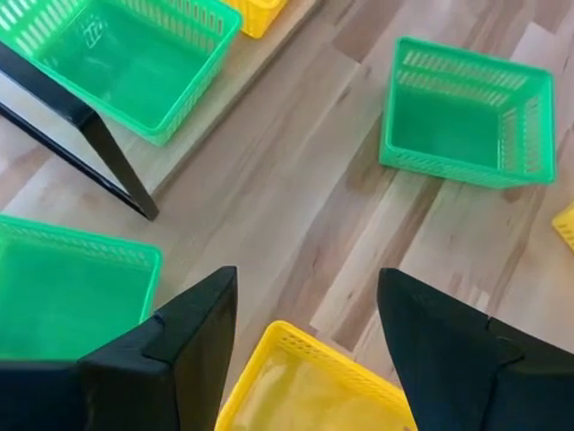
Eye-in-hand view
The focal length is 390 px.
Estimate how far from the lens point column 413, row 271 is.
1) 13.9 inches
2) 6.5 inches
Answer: 1
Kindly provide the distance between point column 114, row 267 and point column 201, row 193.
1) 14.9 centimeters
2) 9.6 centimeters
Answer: 2
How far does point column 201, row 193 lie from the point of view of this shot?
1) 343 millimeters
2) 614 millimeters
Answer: 1
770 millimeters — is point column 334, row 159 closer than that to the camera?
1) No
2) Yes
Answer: 2
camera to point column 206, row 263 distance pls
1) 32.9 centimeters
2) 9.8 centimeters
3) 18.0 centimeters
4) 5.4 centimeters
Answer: 1
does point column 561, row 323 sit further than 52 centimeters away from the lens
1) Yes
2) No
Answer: 2
